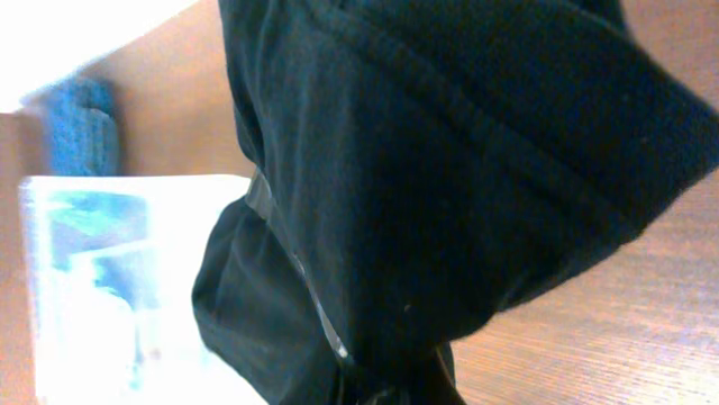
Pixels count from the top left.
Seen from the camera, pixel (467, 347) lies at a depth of 25.7 cm.
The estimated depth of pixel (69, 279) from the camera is 43.0 cm.
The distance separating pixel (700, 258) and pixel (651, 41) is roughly 11.5 cm.
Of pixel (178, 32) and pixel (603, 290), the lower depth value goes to pixel (603, 290).
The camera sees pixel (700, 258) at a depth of 18.3 cm.
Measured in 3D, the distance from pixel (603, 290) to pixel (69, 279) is 53.4 cm.
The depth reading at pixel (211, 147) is 42.2 cm.
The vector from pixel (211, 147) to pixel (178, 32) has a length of 16.3 cm.
